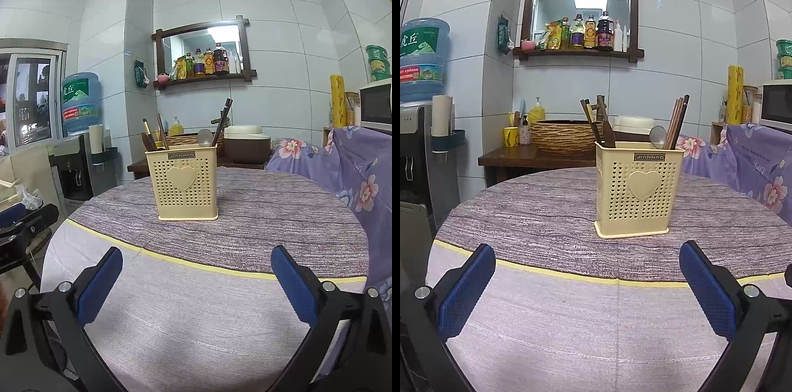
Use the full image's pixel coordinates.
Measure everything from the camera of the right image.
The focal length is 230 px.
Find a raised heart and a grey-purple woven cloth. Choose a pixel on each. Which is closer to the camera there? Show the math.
Raised heart: pixel (638, 189), depth ≈ 35.8 cm
Grey-purple woven cloth: pixel (549, 320), depth ≈ 21.1 cm
Compare the depths: 21.1 < 35.8
Answer: grey-purple woven cloth
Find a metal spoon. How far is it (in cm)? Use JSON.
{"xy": [658, 137], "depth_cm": 39.7}
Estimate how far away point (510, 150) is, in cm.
109.3
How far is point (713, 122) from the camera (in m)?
1.296
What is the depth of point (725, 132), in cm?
110.7
